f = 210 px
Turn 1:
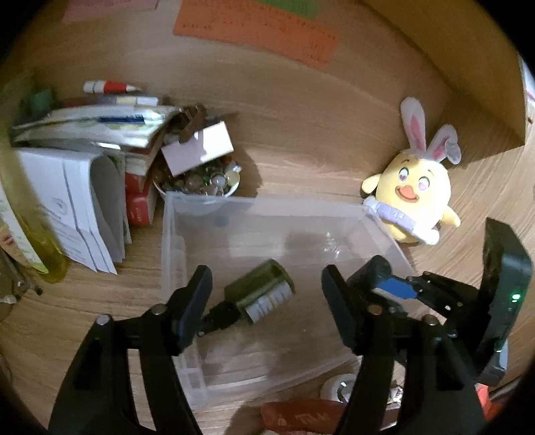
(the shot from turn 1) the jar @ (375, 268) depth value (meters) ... 0.156
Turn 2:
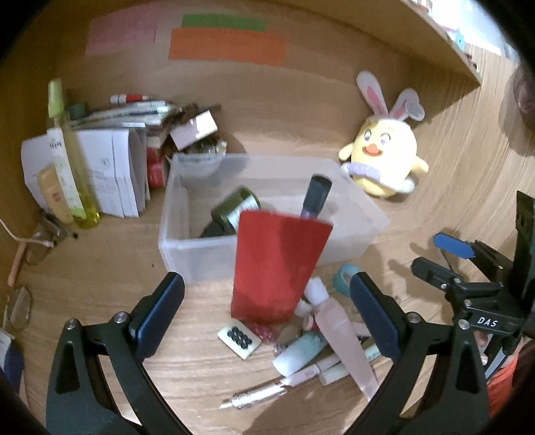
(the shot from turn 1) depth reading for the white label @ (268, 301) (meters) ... 0.159
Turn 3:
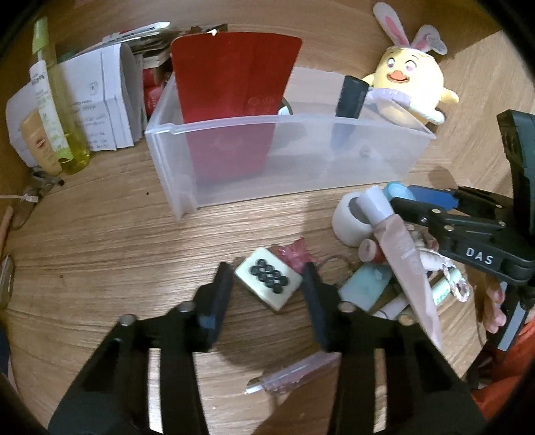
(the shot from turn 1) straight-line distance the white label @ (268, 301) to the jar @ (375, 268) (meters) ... 0.095
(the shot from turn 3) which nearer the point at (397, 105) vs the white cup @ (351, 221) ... white cup @ (351, 221)
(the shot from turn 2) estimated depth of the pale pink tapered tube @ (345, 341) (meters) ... 0.152
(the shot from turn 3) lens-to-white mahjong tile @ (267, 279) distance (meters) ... 0.113
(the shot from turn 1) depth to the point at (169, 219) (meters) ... 0.145
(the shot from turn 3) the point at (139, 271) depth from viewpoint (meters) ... 0.120
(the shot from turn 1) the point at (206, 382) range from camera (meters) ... 0.127
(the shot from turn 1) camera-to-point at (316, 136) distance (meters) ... 0.304
